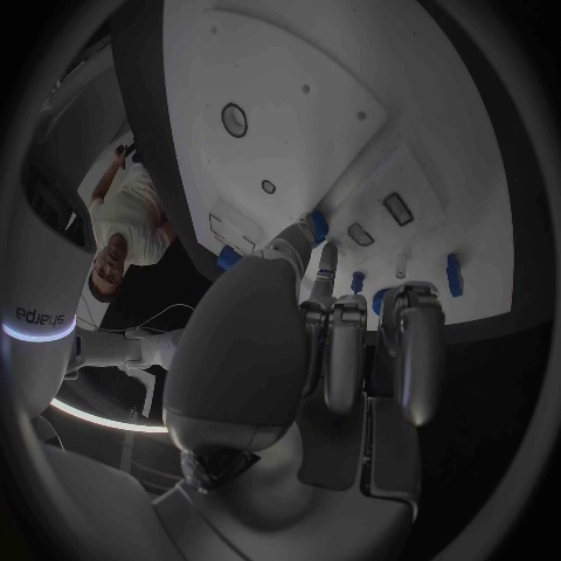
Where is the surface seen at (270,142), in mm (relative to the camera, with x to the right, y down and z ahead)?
(-8, -76, 91)

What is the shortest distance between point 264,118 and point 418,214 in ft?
0.369

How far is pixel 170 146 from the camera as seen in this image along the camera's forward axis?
0.135 metres

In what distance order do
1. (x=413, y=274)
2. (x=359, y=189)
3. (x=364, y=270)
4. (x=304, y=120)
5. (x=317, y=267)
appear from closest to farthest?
(x=304, y=120)
(x=359, y=189)
(x=413, y=274)
(x=364, y=270)
(x=317, y=267)

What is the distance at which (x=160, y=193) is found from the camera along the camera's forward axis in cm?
23.2

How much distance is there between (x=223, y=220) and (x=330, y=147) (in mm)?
138

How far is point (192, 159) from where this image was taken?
0.452ft

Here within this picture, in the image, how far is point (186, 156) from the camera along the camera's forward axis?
13.5cm

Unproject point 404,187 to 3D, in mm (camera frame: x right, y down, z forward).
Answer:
(75, -47, 72)

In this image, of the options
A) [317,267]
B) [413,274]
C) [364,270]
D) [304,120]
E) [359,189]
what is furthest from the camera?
[317,267]

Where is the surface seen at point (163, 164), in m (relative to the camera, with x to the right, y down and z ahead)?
(-0.170, -0.135, 0.164)

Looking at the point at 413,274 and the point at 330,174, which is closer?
the point at 330,174

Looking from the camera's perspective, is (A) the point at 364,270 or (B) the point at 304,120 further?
(A) the point at 364,270

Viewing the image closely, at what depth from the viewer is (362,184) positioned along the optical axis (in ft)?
0.296

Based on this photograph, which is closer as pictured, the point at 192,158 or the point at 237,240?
the point at 192,158

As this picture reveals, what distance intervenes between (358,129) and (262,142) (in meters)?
0.063

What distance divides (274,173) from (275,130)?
30 millimetres

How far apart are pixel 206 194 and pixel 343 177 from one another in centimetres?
16.7

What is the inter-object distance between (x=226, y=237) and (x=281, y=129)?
0.155m

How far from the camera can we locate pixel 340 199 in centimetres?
11.3

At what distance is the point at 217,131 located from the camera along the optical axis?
9.6 cm

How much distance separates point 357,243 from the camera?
0.421 ft

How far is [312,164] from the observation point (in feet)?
0.303
